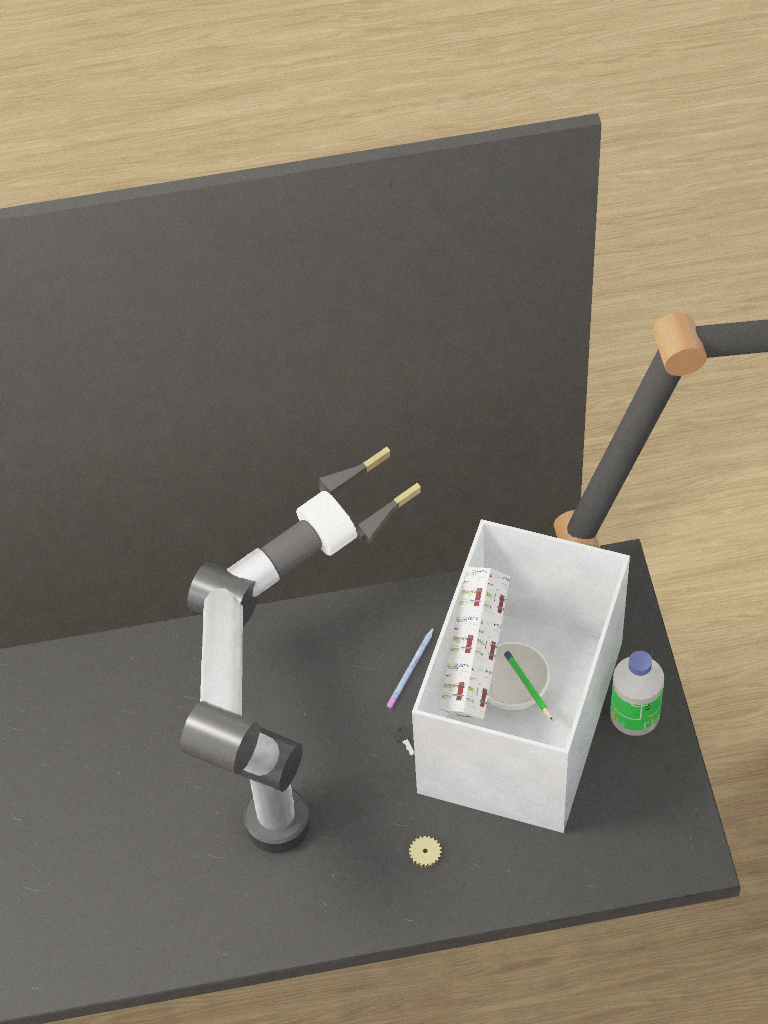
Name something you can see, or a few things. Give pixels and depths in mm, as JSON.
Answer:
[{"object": "key", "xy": [403, 738], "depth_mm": 3036}, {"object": "box", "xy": [474, 642], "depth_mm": 2885}]

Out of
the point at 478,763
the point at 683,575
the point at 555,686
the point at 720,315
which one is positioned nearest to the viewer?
the point at 478,763

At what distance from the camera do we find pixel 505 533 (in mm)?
2968

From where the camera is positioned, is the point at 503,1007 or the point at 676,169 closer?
the point at 503,1007

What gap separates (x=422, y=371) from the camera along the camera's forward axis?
133.47 inches

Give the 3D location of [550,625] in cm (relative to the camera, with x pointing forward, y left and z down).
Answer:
(312.2, -22.9, 15.6)

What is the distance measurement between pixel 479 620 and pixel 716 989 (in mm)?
1020

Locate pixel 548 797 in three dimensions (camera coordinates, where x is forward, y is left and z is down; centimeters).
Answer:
(288.3, -20.9, 36.3)

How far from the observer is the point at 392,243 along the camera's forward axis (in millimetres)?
3140

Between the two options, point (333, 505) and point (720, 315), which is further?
point (720, 315)

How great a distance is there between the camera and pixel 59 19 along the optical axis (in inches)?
192.04

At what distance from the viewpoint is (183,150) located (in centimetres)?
464.9

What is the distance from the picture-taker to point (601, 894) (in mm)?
2902

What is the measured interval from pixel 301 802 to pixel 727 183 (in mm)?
2053

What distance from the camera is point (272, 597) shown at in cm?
383.1

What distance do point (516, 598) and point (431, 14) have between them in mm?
2110

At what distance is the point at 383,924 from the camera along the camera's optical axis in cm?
289.1

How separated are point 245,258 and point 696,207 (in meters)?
1.634
